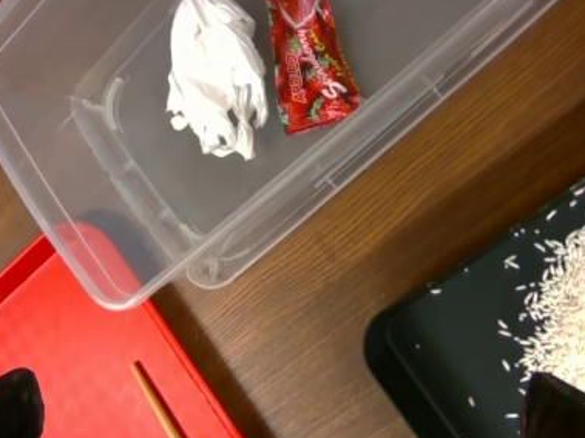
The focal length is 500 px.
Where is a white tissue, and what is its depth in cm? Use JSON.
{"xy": [218, 67], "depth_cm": 31.5}
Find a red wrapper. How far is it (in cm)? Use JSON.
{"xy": [314, 79], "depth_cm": 30.6}
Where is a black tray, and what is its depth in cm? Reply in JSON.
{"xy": [437, 350], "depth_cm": 30.5}
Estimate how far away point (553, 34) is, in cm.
28.7
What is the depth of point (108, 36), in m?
0.347
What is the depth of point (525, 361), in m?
0.290
